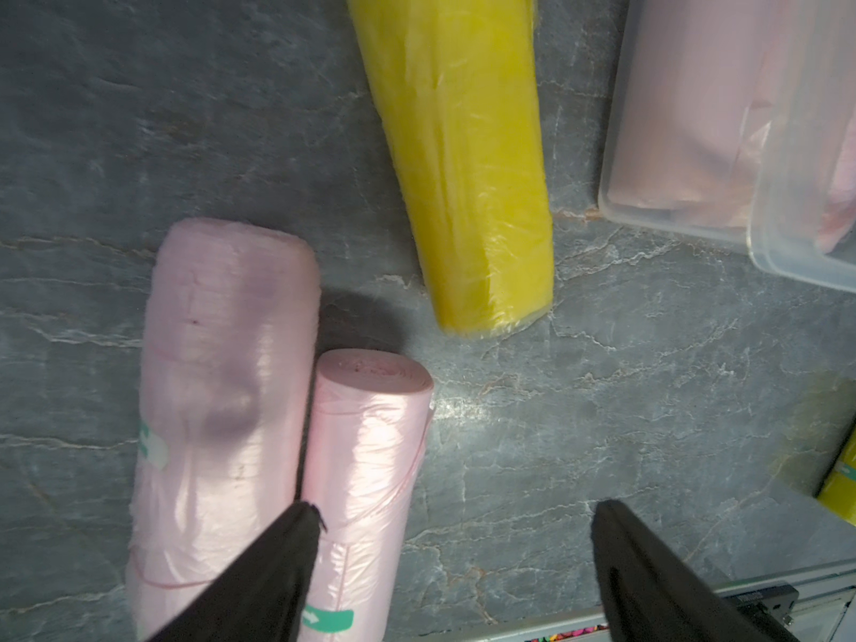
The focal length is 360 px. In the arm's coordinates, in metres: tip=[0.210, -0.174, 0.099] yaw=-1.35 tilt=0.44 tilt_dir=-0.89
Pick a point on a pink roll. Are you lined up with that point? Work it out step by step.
Pink roll: pixel (372, 389)
Where the gripper would land: (401, 425)
Gap right in the picture: about -0.010 m
Gap up in the picture: about 0.015 m
Picture right, in the arm's axes = (cos(yaw), sin(yaw)) = (cos(-1.35), sin(-1.35)) = (0.219, -0.976)
Picture up, in the arm's axes = (-sin(yaw), cos(yaw)) = (0.976, 0.219)
Move = gap right * picture right + gap up * picture up = -0.010 * (0.219, -0.976) + 0.015 * (0.976, 0.219) = (0.012, 0.013) m
New position = tip + move = (0.210, -0.174) + (0.012, 0.013) = (0.222, -0.161) m
Distance to move = sqrt(0.012^2 + 0.013^2) = 0.018 m
Lined up (within 0.02 m)? 0.018 < 0.02, so yes
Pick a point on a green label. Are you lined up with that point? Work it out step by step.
Green label: pixel (322, 620)
Where the gripper would land: (401, 425)
Gap right in the picture: about -0.036 m
Gap up in the picture: about -0.077 m
Picture right, in the arm's axes = (cos(yaw), sin(yaw)) = (cos(-1.35), sin(-1.35)) = (0.219, -0.976)
Picture up, in the arm's axes = (-sin(yaw), cos(yaw)) = (0.976, 0.219)
Move = gap right * picture right + gap up * picture up = -0.036 * (0.219, -0.976) + (-0.077) * (0.976, 0.219) = (-0.083, 0.018) m
New position = tip + move = (0.210, -0.174) + (-0.083, 0.018) = (0.127, -0.156) m
Distance to move = sqrt((-0.083)^2 + 0.018^2) = 0.085 m
Lined up (within 0.02 m)? 0.085 >= 0.02, so no
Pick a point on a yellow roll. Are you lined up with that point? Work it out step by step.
Yellow roll: pixel (446, 52)
Where the gripper would land: (401, 425)
Gap right in the picture: about 0.014 m
Gap up in the picture: about 0.113 m
Picture right, in the arm's axes = (cos(yaw), sin(yaw)) = (cos(-1.35), sin(-1.35)) = (0.219, -0.976)
Picture up, in the arm's axes = (-sin(yaw), cos(yaw)) = (0.976, 0.219)
Move = gap right * picture right + gap up * picture up = 0.014 * (0.219, -0.976) + 0.113 * (0.976, 0.219) = (0.113, 0.011) m
New position = tip + move = (0.210, -0.174) + (0.113, 0.011) = (0.323, -0.163) m
Distance to move = sqrt(0.113^2 + 0.011^2) = 0.114 m
Lined up (within 0.02 m)? 0.114 >= 0.02, so no
